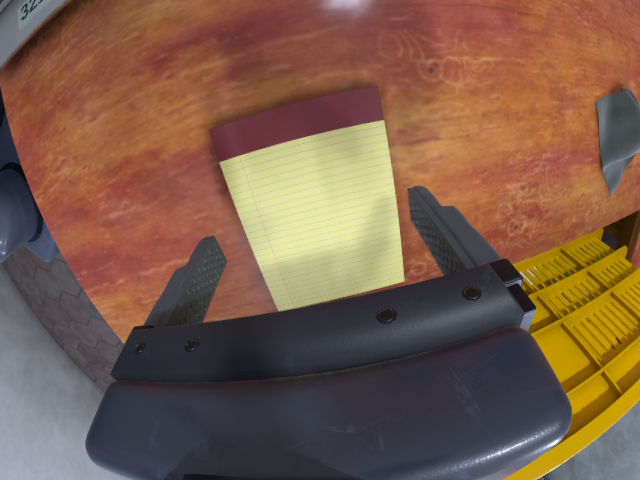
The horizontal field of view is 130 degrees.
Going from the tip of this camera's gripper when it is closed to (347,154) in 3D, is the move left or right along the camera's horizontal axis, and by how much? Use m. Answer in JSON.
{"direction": "right", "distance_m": 0.022}

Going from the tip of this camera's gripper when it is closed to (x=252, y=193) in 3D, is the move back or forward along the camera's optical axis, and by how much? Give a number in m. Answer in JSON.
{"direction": "forward", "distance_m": 0.020}

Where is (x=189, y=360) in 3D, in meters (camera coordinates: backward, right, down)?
(-0.062, -0.033, 0.030)

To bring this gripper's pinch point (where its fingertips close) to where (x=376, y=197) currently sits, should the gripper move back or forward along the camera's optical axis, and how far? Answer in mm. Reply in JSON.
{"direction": "forward", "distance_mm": 28}

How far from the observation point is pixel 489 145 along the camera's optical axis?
17.7 centimetres

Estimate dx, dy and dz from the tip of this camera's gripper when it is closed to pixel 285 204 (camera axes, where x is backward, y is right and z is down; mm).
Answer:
(-26, -17, -16)

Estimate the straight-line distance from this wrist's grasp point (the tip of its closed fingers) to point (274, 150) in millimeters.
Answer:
53

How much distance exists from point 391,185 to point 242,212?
0.10 metres

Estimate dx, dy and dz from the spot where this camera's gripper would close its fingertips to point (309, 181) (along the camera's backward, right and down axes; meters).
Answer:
(-0.020, -0.001, -0.030)

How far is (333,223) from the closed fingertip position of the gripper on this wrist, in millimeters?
38

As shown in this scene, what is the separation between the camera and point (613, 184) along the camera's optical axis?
0.637 feet

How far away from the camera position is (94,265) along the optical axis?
200 mm

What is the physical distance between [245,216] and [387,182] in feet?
0.32

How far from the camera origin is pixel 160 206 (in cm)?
18.2

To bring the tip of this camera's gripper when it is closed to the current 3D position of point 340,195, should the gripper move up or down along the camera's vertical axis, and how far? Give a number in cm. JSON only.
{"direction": "up", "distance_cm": 2.2}

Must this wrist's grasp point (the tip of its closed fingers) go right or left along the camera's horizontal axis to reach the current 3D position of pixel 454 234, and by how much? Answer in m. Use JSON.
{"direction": "right", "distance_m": 0.056}

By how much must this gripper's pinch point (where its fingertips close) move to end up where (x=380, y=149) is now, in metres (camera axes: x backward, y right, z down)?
(-0.013, 0.043, -0.050)

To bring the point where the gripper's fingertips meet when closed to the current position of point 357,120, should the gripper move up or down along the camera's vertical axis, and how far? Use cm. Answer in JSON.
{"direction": "up", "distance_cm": 6.5}

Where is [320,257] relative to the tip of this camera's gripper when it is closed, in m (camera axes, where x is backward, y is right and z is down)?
(-0.047, 0.006, 0.020)

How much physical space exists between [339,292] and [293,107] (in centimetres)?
14.0
